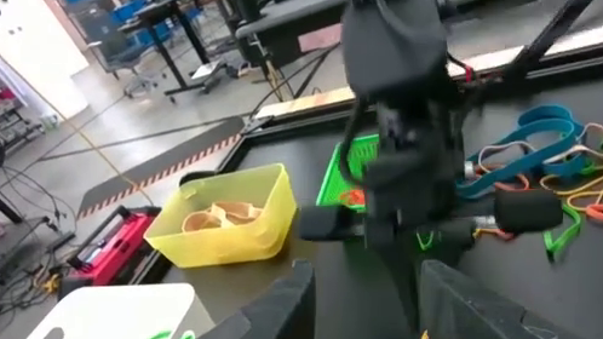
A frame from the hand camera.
the yellow basket located at [251, 241] how wide Answer: The width across the yellow basket located at [251, 241] works out to 20.6 centimetres.
What's the depth of the green basket located at [334, 187] in this frame? Answer: The depth of the green basket located at [334, 187] is 50.2 centimetres.
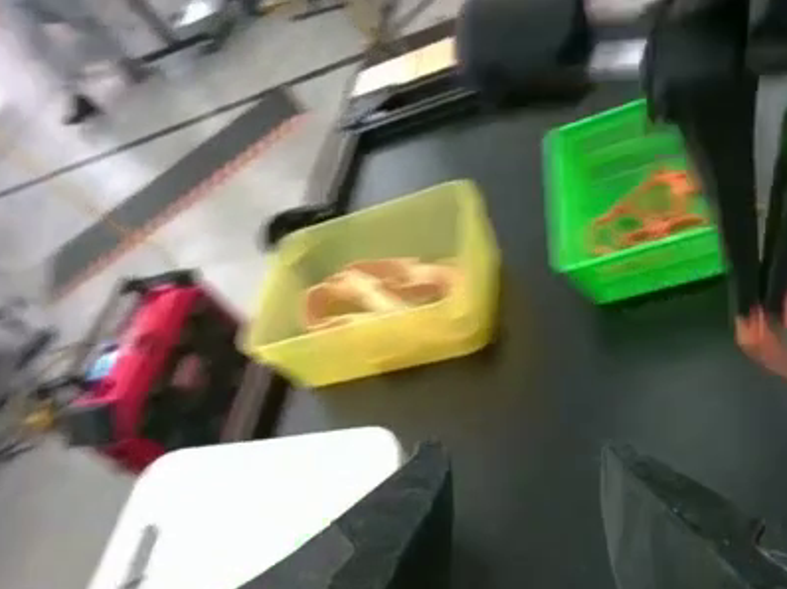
What's the depth of the green basket located at [604, 153] in this frame? Answer: The depth of the green basket located at [604, 153] is 49.5 centimetres.
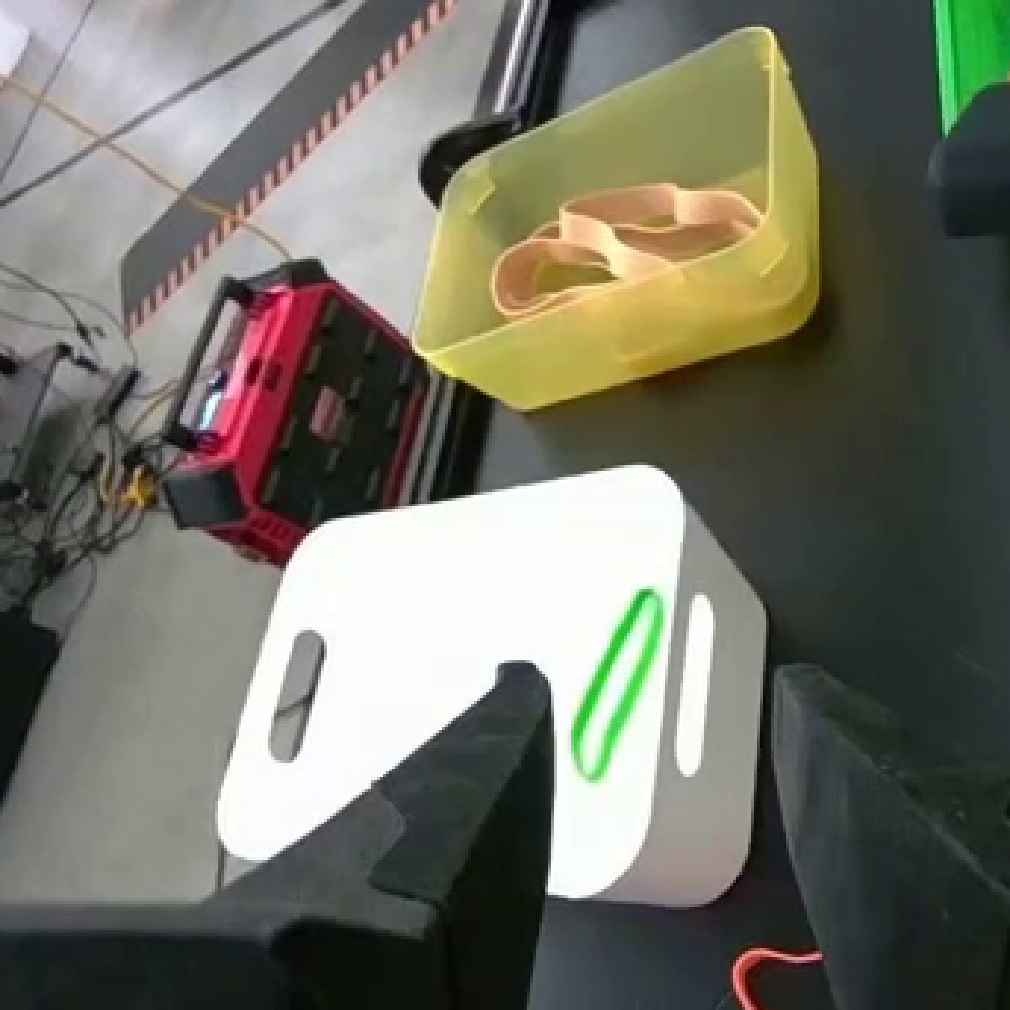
What's the depth of the yellow basket in this frame? Answer: The depth of the yellow basket is 45.2 centimetres.
